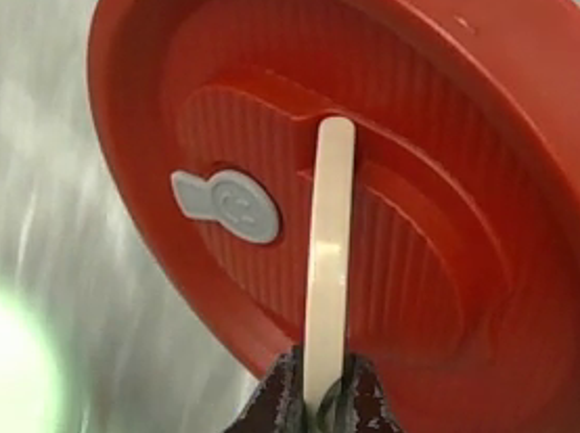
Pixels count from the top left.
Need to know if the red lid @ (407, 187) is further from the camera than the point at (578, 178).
Yes.

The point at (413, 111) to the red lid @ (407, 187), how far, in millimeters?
Around 14 mm.

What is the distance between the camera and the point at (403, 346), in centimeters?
Estimated at 14.8 cm.

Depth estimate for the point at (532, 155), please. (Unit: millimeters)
Looks like 99 mm.

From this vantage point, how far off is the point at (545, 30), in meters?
0.102 m or so.

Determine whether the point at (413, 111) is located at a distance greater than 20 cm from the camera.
No.

